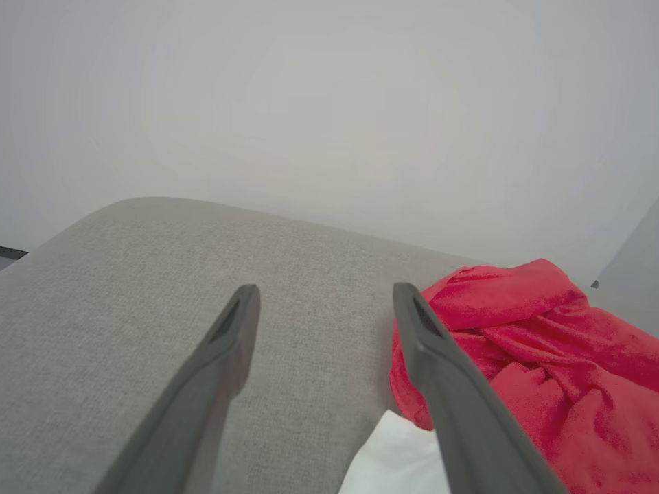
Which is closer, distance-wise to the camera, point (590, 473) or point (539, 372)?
point (590, 473)

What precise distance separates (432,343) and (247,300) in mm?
51

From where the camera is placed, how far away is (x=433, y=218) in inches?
26.22

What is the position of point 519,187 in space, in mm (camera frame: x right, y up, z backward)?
(351, 110, -619)

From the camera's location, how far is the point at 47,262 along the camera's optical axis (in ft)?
1.059

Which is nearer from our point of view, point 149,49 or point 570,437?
point 570,437

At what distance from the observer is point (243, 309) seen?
0.092 meters

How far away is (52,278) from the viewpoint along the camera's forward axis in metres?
0.301

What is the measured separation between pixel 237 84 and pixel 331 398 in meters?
0.539

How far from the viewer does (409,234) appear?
68.7cm

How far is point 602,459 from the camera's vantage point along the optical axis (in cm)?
19.3

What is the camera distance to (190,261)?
1.121 ft

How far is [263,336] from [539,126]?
57.4 cm

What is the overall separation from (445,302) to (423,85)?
415mm

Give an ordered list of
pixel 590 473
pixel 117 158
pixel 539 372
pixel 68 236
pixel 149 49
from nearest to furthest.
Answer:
pixel 590 473, pixel 539 372, pixel 68 236, pixel 149 49, pixel 117 158

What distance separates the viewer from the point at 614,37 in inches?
19.38

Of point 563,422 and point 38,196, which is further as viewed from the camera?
point 38,196

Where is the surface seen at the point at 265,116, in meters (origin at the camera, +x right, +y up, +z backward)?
(-0.113, 0.230, -0.600)

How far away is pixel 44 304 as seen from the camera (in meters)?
0.271

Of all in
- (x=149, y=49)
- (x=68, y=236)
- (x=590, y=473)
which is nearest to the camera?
(x=590, y=473)

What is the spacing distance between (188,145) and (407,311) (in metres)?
0.654

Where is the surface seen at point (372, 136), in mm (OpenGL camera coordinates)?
(75, 195, -599)

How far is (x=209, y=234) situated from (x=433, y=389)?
364 millimetres
